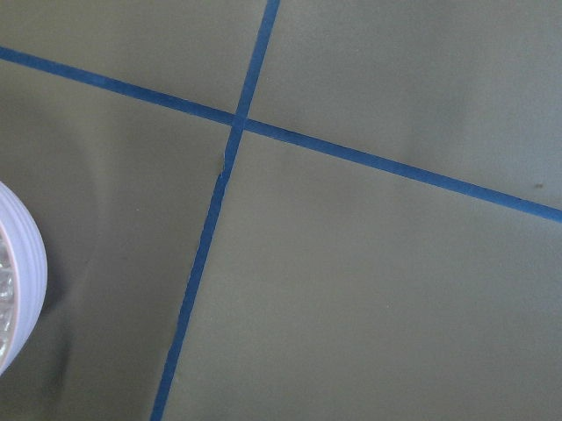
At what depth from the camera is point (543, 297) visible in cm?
35.3

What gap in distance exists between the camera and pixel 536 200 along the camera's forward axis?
13.63 inches

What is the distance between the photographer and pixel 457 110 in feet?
1.113

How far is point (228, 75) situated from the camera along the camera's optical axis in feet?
1.104

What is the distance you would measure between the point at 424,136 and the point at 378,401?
235 millimetres

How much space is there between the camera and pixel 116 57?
1.099 ft

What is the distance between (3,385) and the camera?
356mm

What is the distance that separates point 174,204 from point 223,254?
0.060 meters

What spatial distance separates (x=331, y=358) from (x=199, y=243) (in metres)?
0.153

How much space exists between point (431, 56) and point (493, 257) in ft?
0.586

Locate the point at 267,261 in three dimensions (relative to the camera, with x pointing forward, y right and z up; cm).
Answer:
(35.0, -1.3, -4.5)

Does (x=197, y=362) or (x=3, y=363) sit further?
(x=197, y=362)

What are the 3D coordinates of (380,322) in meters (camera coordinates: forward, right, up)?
(0.354, 0.086, -0.099)

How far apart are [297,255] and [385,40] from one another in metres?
0.194

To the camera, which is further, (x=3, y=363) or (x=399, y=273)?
(x=399, y=273)

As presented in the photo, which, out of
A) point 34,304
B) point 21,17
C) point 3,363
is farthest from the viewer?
point 21,17

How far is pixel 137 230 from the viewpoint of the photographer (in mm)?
347

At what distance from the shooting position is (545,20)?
0.333m

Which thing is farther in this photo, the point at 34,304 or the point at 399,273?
the point at 399,273

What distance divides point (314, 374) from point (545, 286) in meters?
0.216

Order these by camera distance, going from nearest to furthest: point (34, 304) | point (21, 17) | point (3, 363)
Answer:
point (3, 363) < point (34, 304) < point (21, 17)

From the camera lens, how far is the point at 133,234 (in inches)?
13.66

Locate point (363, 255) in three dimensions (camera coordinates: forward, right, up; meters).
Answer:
(0.350, 0.071, -0.040)
